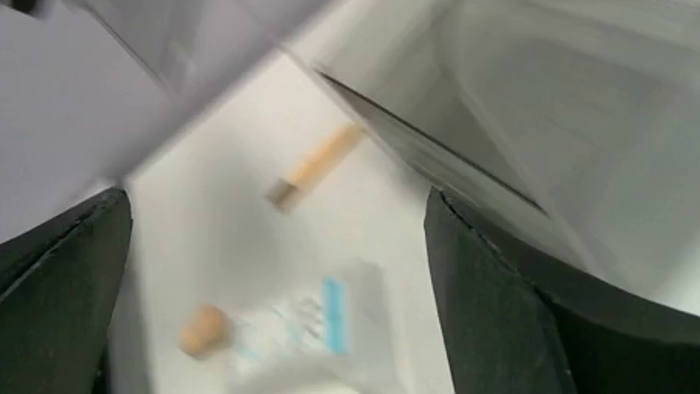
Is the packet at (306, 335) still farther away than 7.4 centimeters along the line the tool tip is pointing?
Yes
